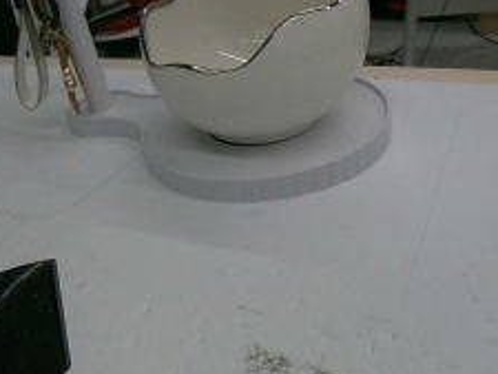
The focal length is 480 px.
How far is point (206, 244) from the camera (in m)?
0.251
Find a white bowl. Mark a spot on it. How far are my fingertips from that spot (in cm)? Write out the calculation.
Where the fingertips would meet: pixel (279, 286), depth ≈ 11.2 cm
White bowl: pixel (255, 69), depth ≈ 24.1 cm
Forward = object depth - fingertip depth = 24.1 - 11.2 = 12.9 cm
Right of the fingertips ≈ -0.2 cm
Down from the fingertips ≈ -10.1 cm
Straight-line distance = √(forward² + right² + down²) = √(12.9² + (-0.2)² + (-10.1)²) = 16.4 cm
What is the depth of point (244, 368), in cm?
18.8
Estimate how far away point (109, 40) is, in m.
2.639
